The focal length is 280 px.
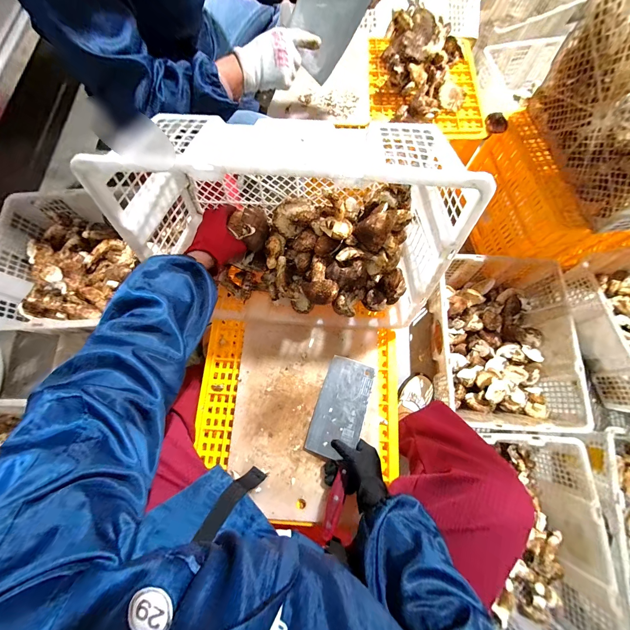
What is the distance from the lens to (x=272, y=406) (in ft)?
1.83

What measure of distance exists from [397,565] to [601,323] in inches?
34.05

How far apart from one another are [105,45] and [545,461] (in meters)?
1.27

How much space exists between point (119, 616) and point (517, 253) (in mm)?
1021

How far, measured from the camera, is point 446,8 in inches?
32.72

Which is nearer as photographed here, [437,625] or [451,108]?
[437,625]

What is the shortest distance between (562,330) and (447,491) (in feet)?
2.02

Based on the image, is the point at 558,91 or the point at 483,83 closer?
the point at 558,91

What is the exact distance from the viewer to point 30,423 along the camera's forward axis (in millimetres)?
235

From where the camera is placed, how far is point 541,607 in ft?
2.14

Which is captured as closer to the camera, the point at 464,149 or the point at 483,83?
the point at 464,149

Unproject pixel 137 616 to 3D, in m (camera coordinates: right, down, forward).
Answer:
(-0.113, 0.192, 0.178)

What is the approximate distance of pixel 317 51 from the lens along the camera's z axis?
0.55 metres

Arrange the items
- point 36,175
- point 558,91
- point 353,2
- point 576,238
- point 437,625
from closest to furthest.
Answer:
point 437,625, point 353,2, point 558,91, point 576,238, point 36,175

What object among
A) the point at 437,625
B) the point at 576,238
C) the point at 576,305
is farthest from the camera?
the point at 576,305

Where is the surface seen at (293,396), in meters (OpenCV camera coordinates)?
(-0.044, 0.165, 0.561)

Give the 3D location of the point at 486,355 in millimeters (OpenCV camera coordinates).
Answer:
(497, 116, 808)

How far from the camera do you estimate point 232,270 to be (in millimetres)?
640

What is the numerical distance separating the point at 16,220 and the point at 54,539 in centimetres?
85.9

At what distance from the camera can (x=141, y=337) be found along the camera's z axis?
13.10 inches

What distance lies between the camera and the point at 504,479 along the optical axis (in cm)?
37.7

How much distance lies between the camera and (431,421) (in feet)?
2.14

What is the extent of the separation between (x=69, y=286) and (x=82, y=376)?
529 mm
